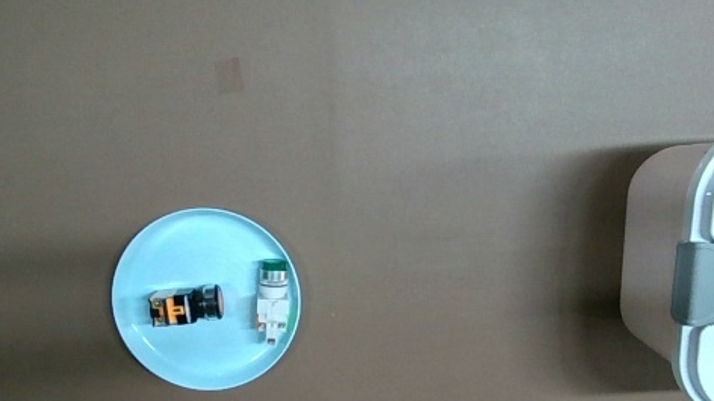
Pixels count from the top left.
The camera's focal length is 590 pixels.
Suppose a camera move to centre the component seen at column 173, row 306 is too small. Which side of centre will the component still be on, right or left?

Left.

To slide the component to the horizontal centre of the photo, which way should it move, left or right?

Right.

